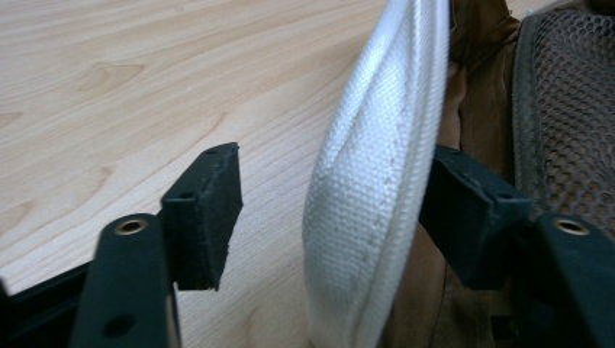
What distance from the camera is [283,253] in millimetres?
139

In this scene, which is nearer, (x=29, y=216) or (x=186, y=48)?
(x=29, y=216)

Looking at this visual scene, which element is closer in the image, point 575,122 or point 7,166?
point 575,122

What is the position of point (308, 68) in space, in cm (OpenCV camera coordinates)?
(0.0, -7.1, 21.2)

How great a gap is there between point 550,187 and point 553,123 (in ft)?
0.101

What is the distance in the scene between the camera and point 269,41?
223 mm

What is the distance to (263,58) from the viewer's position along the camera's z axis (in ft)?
0.694

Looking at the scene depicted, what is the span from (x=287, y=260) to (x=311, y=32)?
0.176m

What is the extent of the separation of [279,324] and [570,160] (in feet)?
0.404

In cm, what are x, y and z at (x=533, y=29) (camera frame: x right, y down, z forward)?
(11.8, -7.6, 16.3)

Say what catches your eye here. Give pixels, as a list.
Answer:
- mesh pocket (573,109)

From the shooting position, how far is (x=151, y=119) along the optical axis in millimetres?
170

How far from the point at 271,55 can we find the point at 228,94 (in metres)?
0.048

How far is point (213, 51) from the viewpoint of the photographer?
0.685 ft

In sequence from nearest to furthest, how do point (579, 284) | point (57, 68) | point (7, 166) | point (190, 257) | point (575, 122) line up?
point (579, 284)
point (190, 257)
point (575, 122)
point (7, 166)
point (57, 68)

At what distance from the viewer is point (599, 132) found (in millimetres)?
114

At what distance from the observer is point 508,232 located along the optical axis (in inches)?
2.82

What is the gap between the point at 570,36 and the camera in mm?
153
